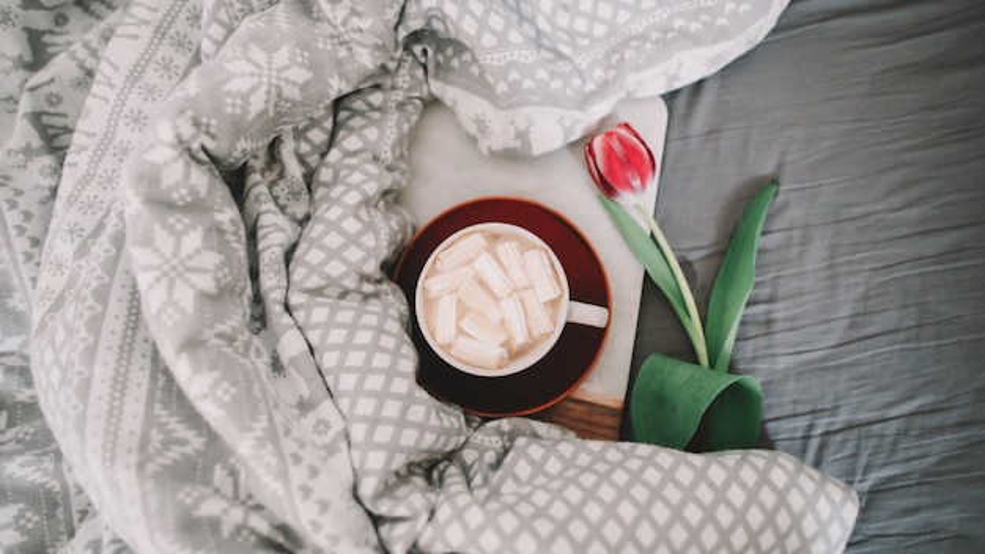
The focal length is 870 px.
Input: what is distance of the tulip stem to the camera
Answer in centimetres. Digits only.
Output: 58.7
Input: So how far is the spot at (806, 318) from the mug at (496, 299), in centimetres? Digits only.
Output: 22.1
Input: What's the distance from my viewpoint to the mug, in centimetres? Digits only.
Output: 55.5
